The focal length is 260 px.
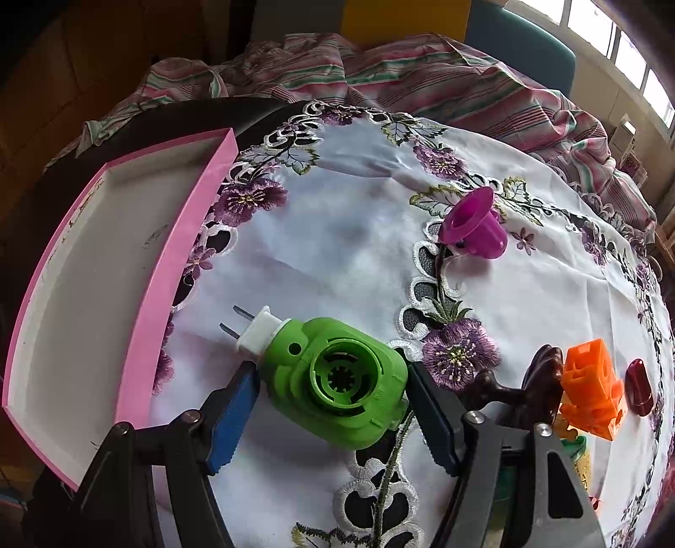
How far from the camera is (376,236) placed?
7.11 inches

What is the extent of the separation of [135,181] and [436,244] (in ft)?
1.043

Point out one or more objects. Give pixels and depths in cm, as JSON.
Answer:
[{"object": "embroidered tablecloth", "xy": [337, 236], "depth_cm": 17.8}]

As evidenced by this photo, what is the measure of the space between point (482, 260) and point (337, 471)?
7.06 inches

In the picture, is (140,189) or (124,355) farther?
(140,189)

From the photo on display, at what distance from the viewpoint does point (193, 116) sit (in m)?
0.316

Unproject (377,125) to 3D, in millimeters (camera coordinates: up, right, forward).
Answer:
(207, 56, 265)

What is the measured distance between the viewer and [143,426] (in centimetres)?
9.8

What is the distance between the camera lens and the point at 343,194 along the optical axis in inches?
7.83

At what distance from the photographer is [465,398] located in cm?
12.9

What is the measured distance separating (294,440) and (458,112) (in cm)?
54.3

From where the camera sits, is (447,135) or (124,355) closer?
(124,355)

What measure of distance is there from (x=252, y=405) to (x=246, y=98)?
0.476 metres

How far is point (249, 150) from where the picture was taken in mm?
229

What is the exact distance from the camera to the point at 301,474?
0.351 feet

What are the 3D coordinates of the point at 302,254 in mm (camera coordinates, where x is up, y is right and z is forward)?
(26, -19, 169)

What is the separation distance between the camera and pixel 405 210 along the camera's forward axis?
0.640 feet

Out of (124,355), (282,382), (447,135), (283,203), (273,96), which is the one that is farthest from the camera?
(273,96)
